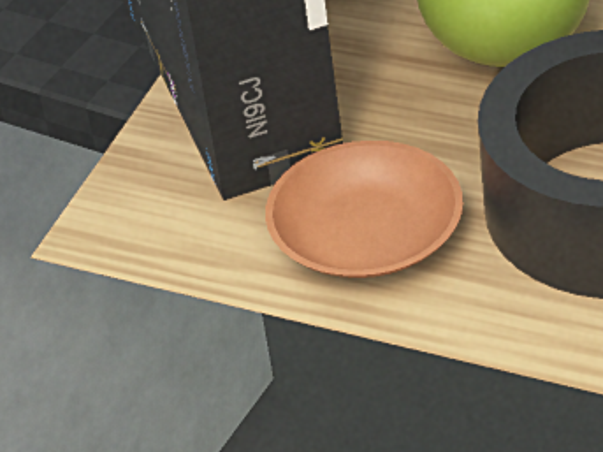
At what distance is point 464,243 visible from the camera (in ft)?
2.703

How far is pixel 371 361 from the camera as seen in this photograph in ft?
6.808

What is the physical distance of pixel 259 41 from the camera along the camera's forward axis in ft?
2.658

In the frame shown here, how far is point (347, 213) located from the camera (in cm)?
83.8

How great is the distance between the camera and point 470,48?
87.4 cm

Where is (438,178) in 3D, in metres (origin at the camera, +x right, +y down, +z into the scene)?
(0.055, -0.019, 0.835)

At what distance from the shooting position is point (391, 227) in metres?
0.829

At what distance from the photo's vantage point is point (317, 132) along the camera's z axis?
85.1 centimetres

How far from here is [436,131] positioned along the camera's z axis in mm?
875

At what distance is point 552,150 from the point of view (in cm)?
85.1
